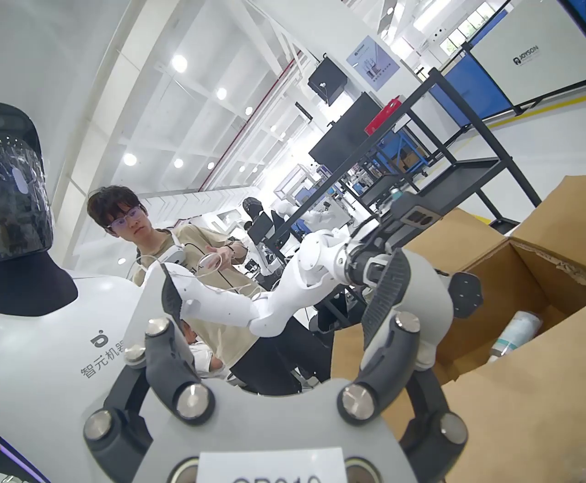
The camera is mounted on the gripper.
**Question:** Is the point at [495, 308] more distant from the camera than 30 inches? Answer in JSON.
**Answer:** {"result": false}

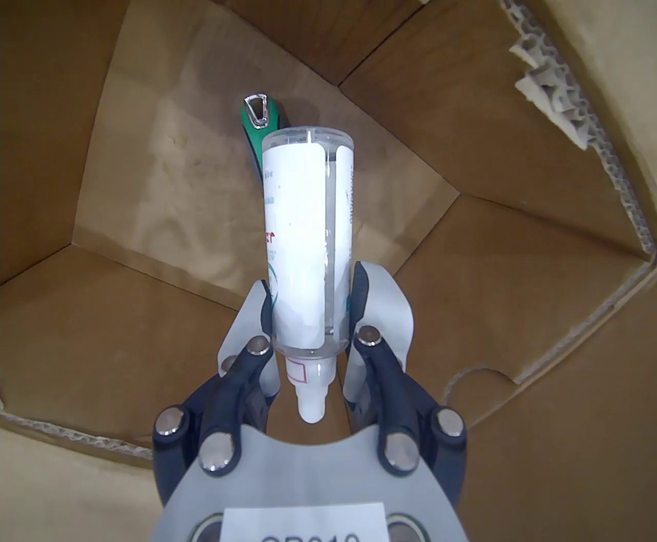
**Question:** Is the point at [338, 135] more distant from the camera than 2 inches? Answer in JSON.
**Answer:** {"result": true}

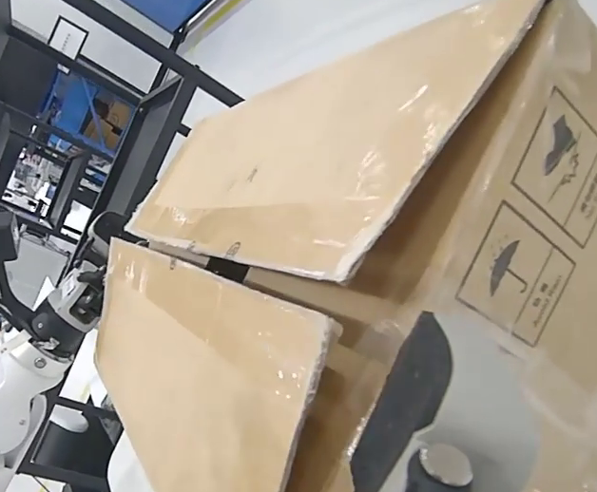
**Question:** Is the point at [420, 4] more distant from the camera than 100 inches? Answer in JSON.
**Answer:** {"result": false}

